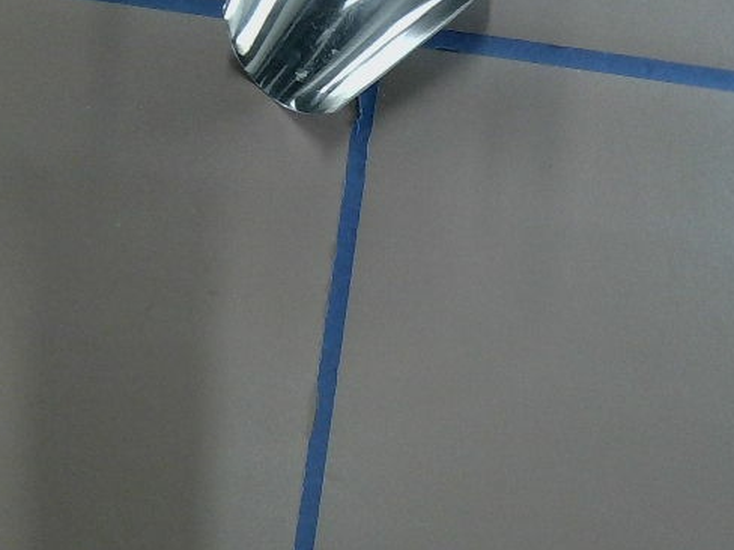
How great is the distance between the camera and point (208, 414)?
348mm

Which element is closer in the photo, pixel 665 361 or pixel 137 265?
pixel 137 265

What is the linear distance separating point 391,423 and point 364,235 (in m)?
0.096

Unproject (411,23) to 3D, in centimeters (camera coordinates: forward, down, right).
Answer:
(31.0, -11.3, 2.0)

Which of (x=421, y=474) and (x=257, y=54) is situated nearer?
(x=257, y=54)

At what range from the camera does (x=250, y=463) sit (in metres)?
0.353

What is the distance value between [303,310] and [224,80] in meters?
0.118

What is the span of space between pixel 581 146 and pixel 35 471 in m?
0.316

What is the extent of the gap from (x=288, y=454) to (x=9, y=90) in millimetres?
223

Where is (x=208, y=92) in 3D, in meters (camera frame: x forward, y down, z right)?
(0.330, -0.088, -0.076)

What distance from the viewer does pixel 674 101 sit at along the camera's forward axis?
1.136 ft

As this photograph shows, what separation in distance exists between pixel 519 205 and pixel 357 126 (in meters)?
0.089

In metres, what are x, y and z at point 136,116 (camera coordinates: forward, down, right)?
(0.328, -0.076, -0.111)

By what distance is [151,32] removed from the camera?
324 millimetres

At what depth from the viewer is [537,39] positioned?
338 mm

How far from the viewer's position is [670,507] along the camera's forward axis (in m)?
0.371

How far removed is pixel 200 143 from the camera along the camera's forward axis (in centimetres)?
33.2

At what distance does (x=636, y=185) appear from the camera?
1.148 ft

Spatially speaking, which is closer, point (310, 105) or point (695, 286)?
point (310, 105)

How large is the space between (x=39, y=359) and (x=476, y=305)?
21.8 cm

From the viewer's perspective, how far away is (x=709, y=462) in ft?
1.213
